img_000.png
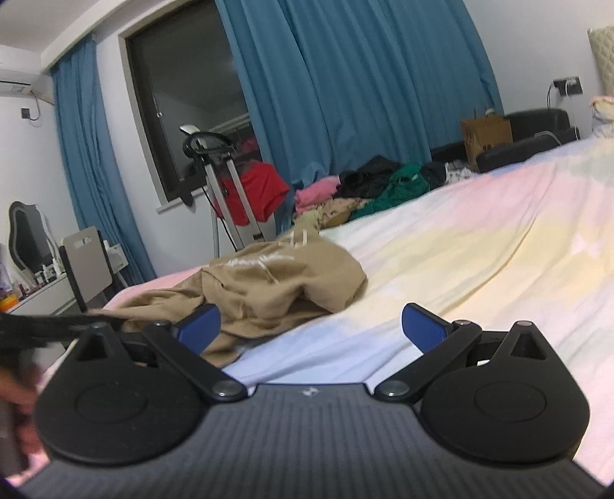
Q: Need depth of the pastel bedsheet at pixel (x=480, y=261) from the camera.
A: About 1.1 ft.
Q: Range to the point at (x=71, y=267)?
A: About 3.3 ft.
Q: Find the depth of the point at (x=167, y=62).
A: About 5.1 ft.
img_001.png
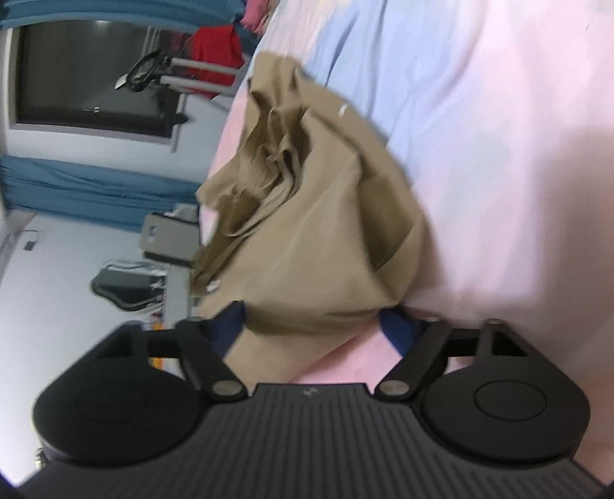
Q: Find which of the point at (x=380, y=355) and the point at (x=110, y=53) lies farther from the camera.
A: The point at (x=110, y=53).
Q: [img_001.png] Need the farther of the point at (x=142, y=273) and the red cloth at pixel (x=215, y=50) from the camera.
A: The point at (x=142, y=273).
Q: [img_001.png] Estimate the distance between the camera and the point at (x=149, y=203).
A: About 5.9 ft.
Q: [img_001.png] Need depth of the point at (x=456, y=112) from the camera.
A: About 0.4 ft.
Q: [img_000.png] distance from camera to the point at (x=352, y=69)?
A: About 4.7 ft.
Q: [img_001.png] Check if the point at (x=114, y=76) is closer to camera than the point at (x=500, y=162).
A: No.
